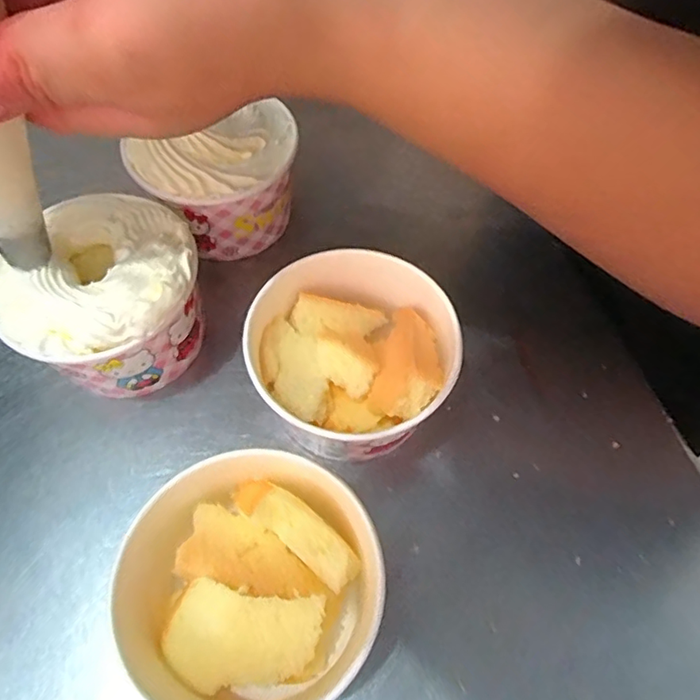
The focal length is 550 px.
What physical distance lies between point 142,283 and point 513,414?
167mm

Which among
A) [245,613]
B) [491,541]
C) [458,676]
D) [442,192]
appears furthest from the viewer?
[442,192]

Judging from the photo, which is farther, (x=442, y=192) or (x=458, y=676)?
(x=442, y=192)

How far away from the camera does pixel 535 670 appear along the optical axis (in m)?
0.203

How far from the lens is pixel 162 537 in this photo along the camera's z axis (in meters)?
0.187

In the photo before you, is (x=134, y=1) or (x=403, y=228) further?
(x=403, y=228)

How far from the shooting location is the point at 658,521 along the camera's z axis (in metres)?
0.229

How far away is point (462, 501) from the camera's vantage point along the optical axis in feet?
0.755

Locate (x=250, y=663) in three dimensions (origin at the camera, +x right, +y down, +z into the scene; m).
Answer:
(-0.031, 0.099, 0.173)

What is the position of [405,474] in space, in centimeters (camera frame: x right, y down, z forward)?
(2.4, 5.3, 23.3)

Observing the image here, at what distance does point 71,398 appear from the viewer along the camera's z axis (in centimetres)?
24.6

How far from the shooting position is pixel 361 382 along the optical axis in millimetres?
218

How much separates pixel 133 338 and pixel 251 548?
0.088 metres

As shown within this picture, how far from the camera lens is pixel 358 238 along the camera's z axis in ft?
1.021

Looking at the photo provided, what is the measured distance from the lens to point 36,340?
8.02 inches

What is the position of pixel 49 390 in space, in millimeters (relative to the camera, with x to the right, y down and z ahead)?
(-135, 18, 248)

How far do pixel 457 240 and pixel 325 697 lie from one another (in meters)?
0.226

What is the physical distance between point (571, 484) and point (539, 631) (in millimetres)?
61

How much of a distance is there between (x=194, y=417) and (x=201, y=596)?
0.296 ft

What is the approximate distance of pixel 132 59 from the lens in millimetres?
125

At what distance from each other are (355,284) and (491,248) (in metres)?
0.097

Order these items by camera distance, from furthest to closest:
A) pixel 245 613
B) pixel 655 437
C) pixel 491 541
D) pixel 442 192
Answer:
pixel 442 192 > pixel 655 437 > pixel 491 541 > pixel 245 613

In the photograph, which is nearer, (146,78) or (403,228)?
(146,78)
